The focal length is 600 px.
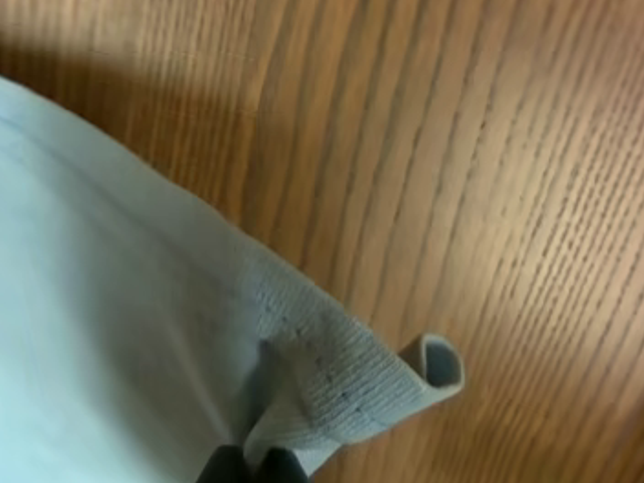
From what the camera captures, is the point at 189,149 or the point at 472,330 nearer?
the point at 189,149

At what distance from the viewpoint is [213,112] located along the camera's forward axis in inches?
7.98

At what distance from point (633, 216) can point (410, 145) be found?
0.088m

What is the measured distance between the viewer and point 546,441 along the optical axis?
25.7 cm

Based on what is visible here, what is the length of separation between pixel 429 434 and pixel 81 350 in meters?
0.150

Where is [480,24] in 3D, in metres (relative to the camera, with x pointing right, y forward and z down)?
(0.051, 0.204, -0.071)

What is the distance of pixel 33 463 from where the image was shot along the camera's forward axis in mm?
180

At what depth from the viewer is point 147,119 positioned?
0.200 metres

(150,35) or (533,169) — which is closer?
(150,35)

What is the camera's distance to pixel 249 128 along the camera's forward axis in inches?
8.09

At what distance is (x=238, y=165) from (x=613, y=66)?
0.131 meters

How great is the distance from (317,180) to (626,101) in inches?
4.28

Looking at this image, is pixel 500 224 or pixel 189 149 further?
pixel 500 224

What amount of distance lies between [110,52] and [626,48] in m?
0.172

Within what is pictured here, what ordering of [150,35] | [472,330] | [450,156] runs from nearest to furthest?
[150,35] → [450,156] → [472,330]

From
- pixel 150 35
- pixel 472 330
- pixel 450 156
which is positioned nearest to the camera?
pixel 150 35

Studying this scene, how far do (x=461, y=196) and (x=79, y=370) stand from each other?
14.3 centimetres

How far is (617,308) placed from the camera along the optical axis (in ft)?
0.792

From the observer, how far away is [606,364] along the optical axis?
249mm

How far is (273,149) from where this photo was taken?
20.9 cm

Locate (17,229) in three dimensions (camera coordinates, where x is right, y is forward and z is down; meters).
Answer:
(-0.084, 0.156, -0.003)

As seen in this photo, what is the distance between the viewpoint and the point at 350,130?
21.0 cm

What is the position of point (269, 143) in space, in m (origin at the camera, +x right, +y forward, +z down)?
(-0.019, 0.208, -0.034)
